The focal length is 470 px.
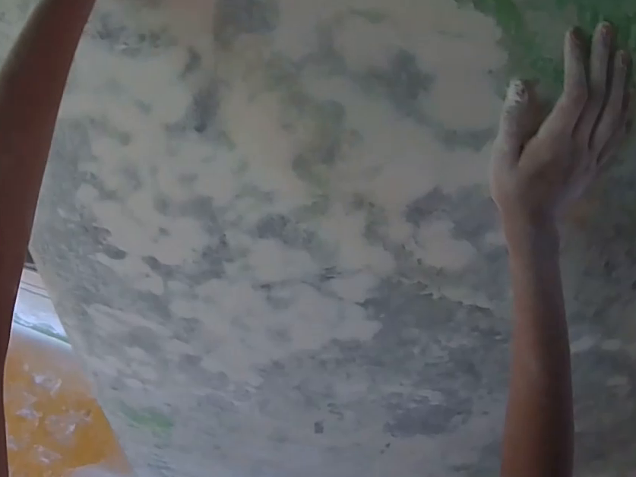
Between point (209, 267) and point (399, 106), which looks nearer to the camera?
point (399, 106)

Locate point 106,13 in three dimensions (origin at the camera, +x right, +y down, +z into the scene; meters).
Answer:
(-0.157, -0.179, 0.308)

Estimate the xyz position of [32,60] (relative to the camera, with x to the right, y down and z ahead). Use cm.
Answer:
(-16.6, -10.9, 22.7)

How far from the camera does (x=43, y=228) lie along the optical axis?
0.506 m

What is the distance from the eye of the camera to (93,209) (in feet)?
1.552

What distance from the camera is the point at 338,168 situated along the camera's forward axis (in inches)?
15.58

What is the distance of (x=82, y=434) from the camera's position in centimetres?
158.0

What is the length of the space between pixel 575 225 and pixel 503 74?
0.180 metres

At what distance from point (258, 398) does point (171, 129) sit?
0.503 metres

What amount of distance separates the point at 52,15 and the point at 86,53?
0.375ft

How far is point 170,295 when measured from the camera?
1.844 feet

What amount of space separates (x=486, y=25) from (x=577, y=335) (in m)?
0.405

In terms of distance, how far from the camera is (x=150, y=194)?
17.53 inches

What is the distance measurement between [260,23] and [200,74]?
0.223 feet

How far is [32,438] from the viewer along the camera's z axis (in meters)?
1.529

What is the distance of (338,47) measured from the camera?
0.319 metres

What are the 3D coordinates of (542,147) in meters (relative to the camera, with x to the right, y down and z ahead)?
(0.169, -0.063, 0.312)

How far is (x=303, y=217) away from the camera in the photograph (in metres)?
0.440

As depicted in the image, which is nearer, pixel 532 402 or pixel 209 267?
pixel 532 402

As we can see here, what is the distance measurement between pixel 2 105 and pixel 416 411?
0.684 m
